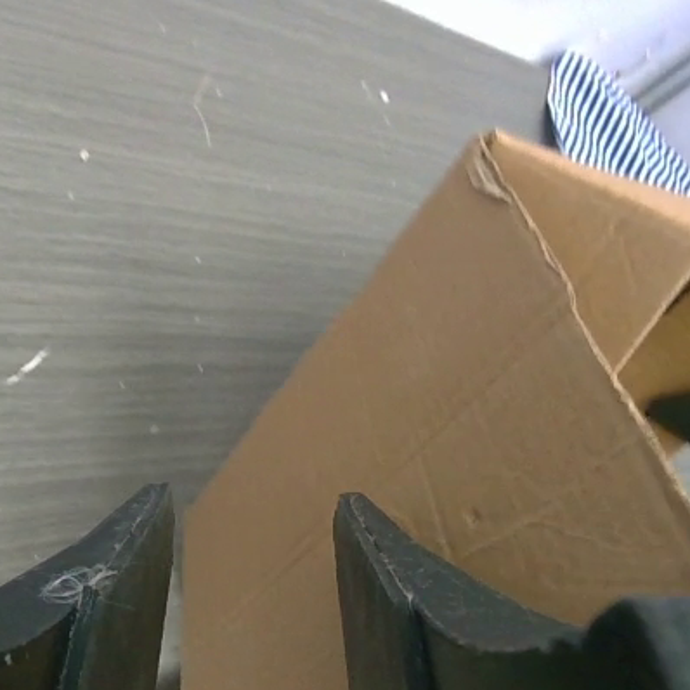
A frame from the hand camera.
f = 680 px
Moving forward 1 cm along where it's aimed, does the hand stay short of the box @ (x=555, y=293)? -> Yes.
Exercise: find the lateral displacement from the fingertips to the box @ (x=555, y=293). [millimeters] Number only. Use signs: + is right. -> 63
